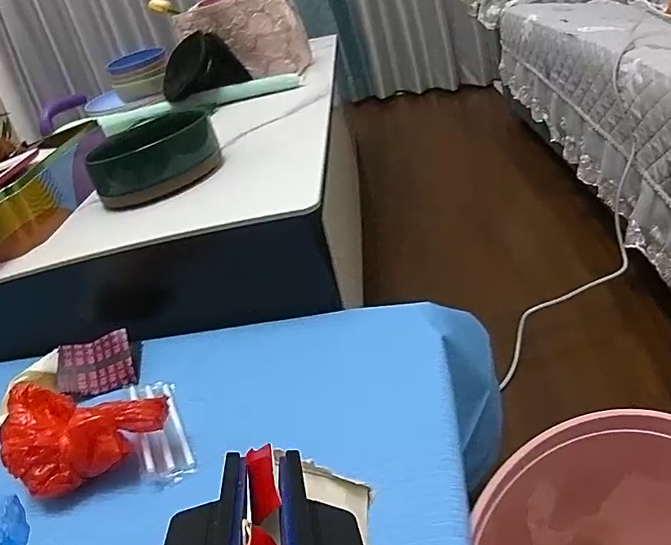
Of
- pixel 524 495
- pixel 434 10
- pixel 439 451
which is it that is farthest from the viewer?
pixel 434 10

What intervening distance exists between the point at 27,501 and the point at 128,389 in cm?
13.0

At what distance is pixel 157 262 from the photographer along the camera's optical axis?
407mm

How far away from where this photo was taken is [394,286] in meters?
0.989

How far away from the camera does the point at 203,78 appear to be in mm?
737

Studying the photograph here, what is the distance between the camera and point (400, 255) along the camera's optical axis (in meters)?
1.078

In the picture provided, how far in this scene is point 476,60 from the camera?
6.611 ft

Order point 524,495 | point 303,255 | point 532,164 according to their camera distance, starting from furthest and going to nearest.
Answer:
point 532,164
point 303,255
point 524,495

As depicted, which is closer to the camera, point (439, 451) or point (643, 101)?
point (439, 451)

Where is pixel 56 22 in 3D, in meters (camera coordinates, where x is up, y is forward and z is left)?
(1.221, 1.865, 1.212)

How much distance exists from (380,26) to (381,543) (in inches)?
82.60

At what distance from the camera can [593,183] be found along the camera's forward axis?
0.972m

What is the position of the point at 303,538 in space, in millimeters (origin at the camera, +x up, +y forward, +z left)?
(-44, 75, 4)

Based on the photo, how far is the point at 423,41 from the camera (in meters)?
1.983

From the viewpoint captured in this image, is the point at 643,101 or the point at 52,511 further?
the point at 643,101

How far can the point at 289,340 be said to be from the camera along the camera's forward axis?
0.407 metres

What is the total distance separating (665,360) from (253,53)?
2.837 feet

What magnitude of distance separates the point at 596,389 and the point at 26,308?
764 mm

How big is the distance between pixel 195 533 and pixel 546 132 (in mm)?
1418

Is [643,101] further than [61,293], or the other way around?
[643,101]

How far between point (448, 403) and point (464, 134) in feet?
4.796

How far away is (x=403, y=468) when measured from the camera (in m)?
0.288

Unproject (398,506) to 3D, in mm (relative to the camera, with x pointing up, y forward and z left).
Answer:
(-132, 266, -40)
